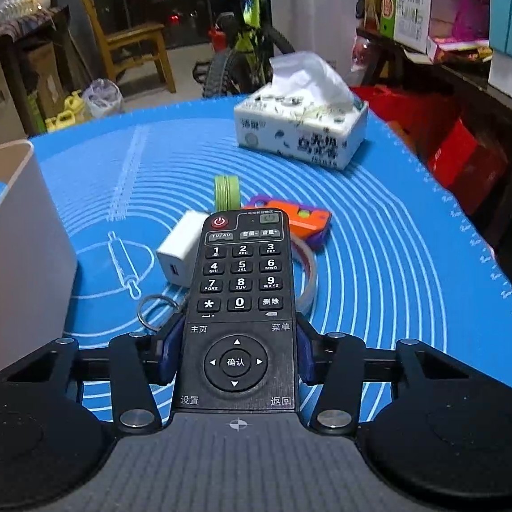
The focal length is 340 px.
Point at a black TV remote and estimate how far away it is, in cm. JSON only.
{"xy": [238, 363], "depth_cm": 9.5}
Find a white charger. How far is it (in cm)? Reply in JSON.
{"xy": [176, 254], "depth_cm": 22.8}
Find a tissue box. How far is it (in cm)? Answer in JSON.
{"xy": [296, 127], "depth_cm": 32.9}
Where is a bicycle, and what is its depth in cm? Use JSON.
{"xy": [241, 68], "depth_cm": 67.3}
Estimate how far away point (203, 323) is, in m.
0.109
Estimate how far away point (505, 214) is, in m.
0.534
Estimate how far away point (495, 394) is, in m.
0.053
